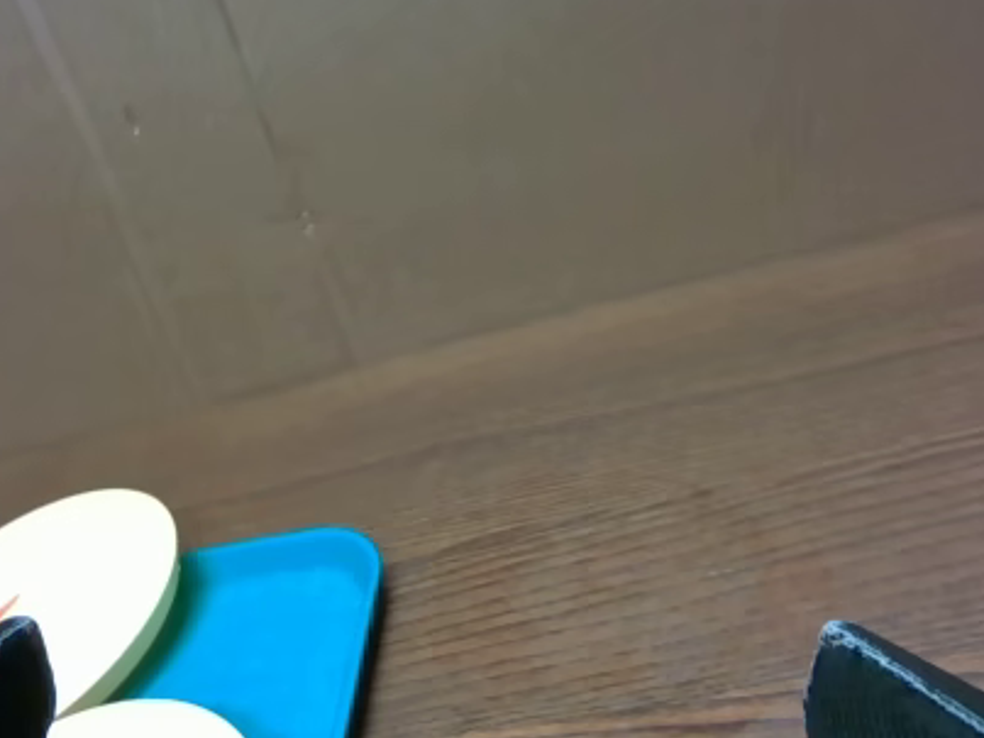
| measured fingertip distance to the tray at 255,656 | 31.3 centimetres |
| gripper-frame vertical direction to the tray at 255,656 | down |
